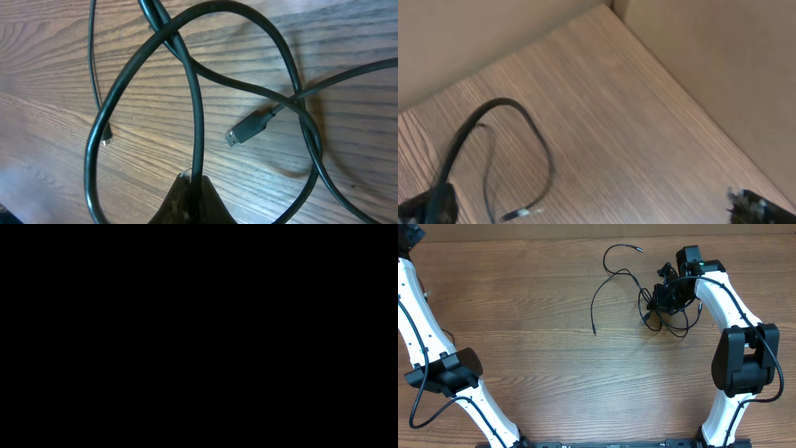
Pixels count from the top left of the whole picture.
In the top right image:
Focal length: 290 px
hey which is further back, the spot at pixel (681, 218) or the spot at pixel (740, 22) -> The spot at pixel (681, 218).
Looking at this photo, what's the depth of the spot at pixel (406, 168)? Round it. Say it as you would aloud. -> Forty-one centimetres.
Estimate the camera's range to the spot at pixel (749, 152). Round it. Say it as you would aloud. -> Forty-six centimetres.
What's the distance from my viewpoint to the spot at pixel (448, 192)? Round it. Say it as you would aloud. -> Nine centimetres.
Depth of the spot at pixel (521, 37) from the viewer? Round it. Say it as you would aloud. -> Fifty centimetres.
